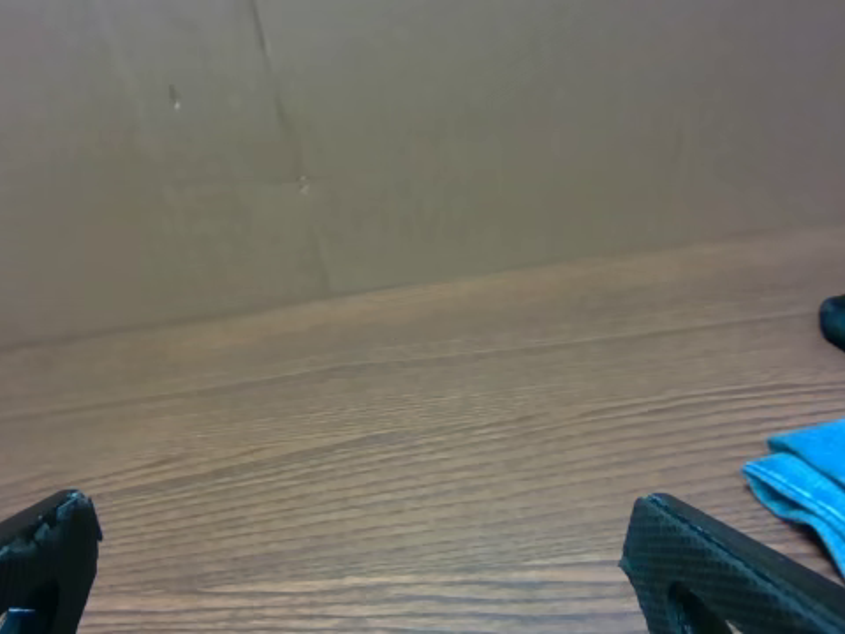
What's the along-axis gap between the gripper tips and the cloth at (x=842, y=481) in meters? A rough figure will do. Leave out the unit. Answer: 0.14
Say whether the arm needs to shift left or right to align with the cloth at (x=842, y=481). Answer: right
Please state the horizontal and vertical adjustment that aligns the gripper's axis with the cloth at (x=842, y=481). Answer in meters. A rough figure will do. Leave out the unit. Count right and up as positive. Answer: [0.23, -0.11]
